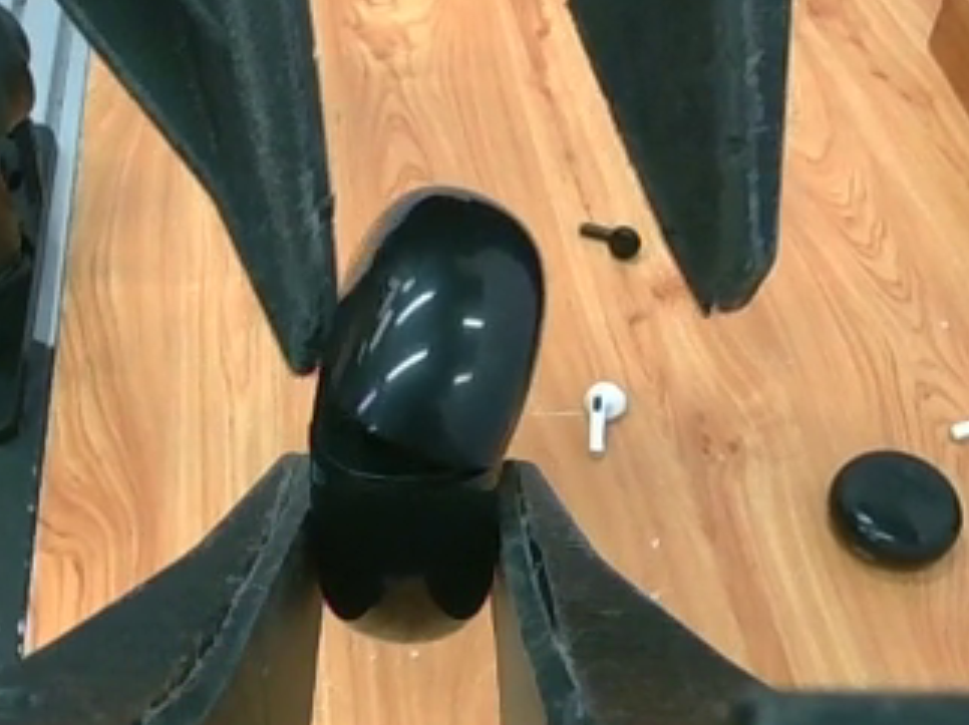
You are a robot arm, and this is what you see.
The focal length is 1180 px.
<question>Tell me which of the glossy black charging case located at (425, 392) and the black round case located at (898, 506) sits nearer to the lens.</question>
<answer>glossy black charging case</answer>
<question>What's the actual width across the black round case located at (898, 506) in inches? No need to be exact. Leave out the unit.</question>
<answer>2</answer>
